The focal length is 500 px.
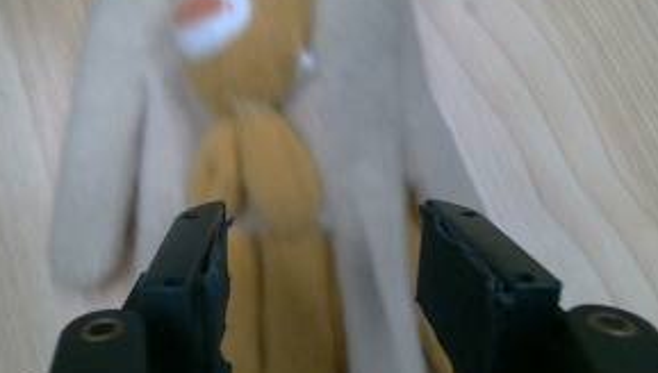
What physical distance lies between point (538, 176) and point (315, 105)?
3.09 inches

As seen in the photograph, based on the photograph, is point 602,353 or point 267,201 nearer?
point 602,353

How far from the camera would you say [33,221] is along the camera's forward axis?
145 millimetres

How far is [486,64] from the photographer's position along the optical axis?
175 millimetres

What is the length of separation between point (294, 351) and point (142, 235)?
0.179 feet

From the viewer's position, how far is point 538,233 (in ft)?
0.540

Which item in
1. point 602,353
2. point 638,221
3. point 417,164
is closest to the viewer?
point 602,353

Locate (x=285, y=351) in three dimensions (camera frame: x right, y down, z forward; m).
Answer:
(-0.011, 0.043, 0.128)

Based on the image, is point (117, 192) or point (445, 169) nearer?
point (117, 192)

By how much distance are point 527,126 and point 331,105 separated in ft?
0.231

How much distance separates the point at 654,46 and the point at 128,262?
0.623 feet

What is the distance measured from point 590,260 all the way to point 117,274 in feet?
0.483

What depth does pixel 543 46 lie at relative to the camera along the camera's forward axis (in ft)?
0.587

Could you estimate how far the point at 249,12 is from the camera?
14.1 cm

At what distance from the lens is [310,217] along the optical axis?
140 mm

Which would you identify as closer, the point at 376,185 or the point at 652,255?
the point at 376,185

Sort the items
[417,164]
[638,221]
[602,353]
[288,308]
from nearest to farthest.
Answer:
[602,353] < [288,308] < [417,164] < [638,221]

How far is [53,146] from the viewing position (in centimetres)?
15.1

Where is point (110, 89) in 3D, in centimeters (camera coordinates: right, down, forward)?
(-6.5, -2.9, 14.2)

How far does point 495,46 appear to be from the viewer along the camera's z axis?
177 millimetres

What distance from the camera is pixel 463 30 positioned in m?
0.176

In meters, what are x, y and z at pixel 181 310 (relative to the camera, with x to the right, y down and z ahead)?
(-0.021, 0.018, 0.068)
